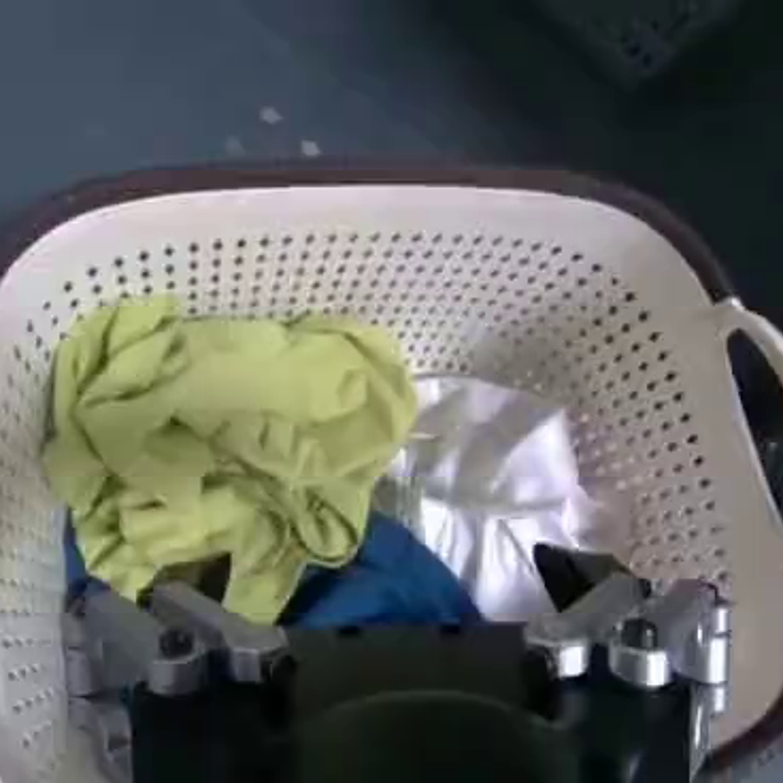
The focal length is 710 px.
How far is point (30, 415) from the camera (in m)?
0.357
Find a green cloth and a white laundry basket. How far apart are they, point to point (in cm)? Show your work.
Green cloth: at (230, 439), depth: about 38.3 cm
White laundry basket: at (318, 205), depth: about 35.3 cm
Difference across the image: about 12.9 cm
Depth difference = 38.3 - 35.3 = 3.0 cm
Straight-line distance = sqrt(difference across the image^2 + depth difference^2) = sqrt(12.9^2 + 3.0^2) = 13.2 cm
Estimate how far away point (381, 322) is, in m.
0.467
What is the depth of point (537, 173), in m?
0.374
